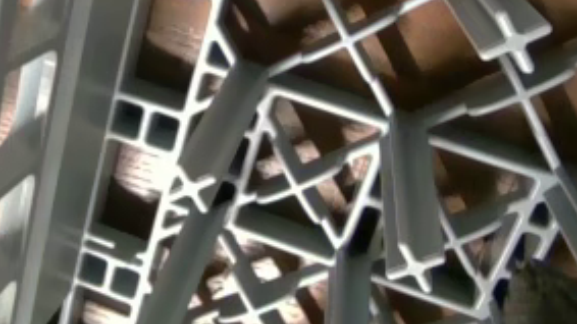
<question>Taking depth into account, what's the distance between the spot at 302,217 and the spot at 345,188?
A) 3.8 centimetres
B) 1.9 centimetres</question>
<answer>B)</answer>
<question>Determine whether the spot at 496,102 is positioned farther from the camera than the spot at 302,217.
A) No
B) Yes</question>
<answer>A)</answer>
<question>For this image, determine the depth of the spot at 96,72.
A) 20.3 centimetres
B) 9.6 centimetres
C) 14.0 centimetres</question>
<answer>A)</answer>
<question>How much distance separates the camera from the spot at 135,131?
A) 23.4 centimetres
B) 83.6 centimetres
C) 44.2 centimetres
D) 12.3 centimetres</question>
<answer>A)</answer>
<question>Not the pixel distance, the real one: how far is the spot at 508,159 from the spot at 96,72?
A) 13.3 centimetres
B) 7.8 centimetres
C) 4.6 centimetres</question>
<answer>A)</answer>
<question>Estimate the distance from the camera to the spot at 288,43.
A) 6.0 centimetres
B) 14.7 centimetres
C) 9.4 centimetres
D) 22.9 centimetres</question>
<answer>D)</answer>
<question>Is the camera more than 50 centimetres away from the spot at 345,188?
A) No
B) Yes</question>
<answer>A)</answer>
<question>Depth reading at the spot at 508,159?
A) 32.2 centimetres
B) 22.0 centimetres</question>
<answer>B)</answer>
